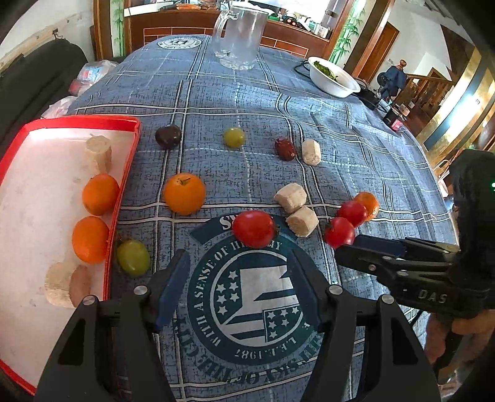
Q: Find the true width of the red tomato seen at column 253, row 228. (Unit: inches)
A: 1.3 in
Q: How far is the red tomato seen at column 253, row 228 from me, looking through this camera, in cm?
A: 14.5 cm
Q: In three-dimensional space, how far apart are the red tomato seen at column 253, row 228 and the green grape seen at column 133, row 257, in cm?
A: 9.4 cm
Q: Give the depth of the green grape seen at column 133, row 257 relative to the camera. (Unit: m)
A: 0.119 m
